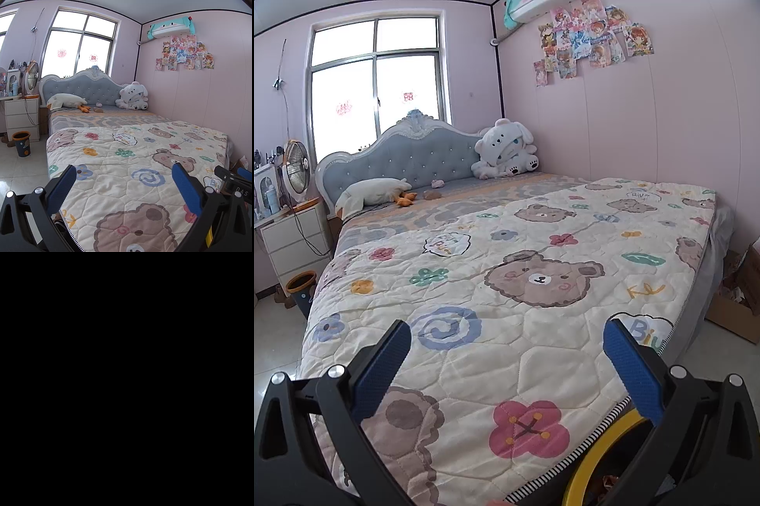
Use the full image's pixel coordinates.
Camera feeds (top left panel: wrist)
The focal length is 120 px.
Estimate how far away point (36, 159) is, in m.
1.17
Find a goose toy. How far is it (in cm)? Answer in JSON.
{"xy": [66, 101], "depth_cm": 161.9}
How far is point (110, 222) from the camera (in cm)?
20.5
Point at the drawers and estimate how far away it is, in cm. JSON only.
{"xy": [22, 118], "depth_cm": 127.2}
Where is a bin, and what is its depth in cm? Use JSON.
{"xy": [21, 143], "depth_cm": 105.1}
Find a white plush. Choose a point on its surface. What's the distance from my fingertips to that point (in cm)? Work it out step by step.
Where the fingertips would meet: pixel (123, 162), depth: about 13.1 cm
White plush: pixel (133, 96), depth: about 232.0 cm
Forward = object depth - fingertip depth = 232.0 - 13.1 = 218.9 cm
Right of the fingertips: about 19.6 cm
Down from the fingertips: about -73.9 cm
Total distance = sqrt(forward^2 + right^2 + down^2) = sqrt(218.9^2 + 19.6^2 + (-73.9)^2) = 231.9 cm
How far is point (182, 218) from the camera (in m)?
0.23
